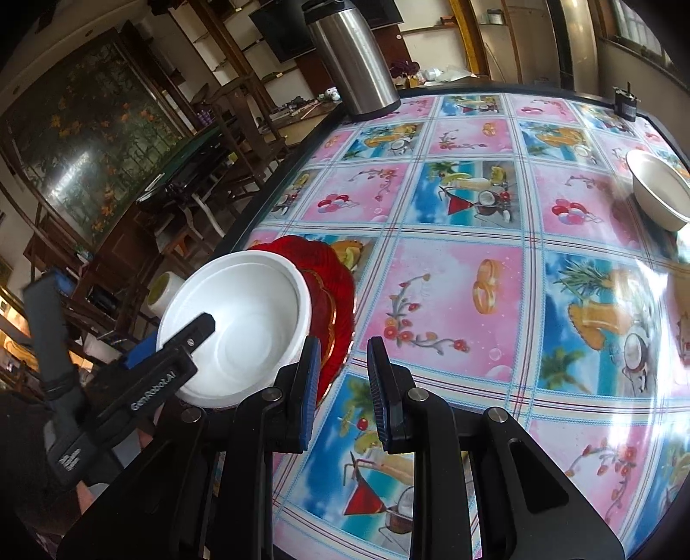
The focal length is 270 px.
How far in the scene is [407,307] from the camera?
22.4cm

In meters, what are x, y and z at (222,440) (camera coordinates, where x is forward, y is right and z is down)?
(0.063, -0.035, 0.047)

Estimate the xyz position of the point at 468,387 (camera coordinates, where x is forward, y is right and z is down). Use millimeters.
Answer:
(165, 91, 76)

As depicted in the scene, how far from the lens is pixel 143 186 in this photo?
219.7 cm

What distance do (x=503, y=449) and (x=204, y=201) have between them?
209.4cm

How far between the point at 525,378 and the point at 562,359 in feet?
0.12

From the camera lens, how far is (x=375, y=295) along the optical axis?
0.24 metres

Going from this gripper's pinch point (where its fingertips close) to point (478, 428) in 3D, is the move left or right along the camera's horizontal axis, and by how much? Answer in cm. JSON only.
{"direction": "right", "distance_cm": 4.0}

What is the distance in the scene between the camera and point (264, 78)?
2164 millimetres

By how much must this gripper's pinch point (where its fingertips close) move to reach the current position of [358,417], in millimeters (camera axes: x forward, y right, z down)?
(57, 11, 68)

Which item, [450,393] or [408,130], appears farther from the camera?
[408,130]

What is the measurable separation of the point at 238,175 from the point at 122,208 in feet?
6.10

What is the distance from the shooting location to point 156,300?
4.084 ft

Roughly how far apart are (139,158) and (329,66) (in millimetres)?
2950

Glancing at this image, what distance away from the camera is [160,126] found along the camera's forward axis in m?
2.20

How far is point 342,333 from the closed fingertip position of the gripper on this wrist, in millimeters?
58

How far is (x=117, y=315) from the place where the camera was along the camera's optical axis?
1280mm

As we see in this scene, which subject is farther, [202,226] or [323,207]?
[202,226]

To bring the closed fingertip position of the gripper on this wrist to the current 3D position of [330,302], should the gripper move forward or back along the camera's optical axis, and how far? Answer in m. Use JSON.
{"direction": "forward", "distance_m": 0.083}

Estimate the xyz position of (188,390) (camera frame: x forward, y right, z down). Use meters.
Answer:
(0.174, -0.123, 0.087)

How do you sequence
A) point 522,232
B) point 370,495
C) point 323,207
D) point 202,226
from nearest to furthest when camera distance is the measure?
point 370,495, point 522,232, point 323,207, point 202,226

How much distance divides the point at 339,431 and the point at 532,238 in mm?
242

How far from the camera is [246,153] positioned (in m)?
1.34

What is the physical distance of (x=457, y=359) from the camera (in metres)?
0.18

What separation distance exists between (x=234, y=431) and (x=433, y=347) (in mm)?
168

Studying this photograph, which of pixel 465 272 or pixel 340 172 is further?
pixel 340 172

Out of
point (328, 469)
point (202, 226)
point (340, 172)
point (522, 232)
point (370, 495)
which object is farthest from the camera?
point (202, 226)
